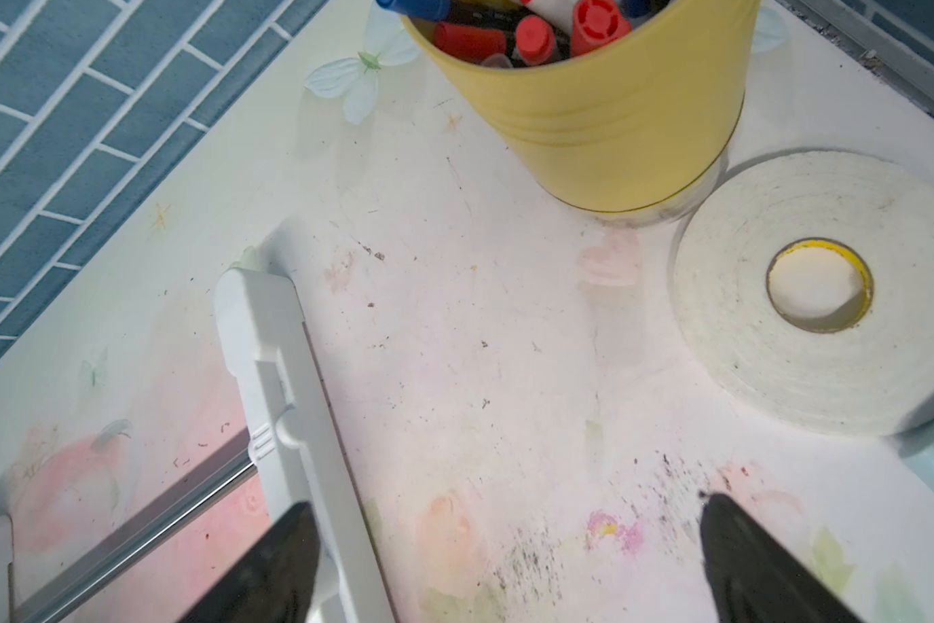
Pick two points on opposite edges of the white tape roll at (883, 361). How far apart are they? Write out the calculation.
True size ≈ 12.0 cm
Edge pixels: (772, 414), (905, 171)
Size in pixels = √((905 − 772)² + (414 − 171)²) = 277 px
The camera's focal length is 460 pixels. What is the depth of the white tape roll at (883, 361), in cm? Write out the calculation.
Depth = focal length × true size / size in pixels = 460 × 12.0 / 277 = 19.9 cm
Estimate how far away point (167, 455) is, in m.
0.370
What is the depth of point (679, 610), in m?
0.210
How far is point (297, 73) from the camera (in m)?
0.410
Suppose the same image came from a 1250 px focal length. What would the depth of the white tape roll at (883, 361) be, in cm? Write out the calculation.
Depth = focal length × true size / size in pixels = 1250 × 12.0 / 277 = 54.2 cm
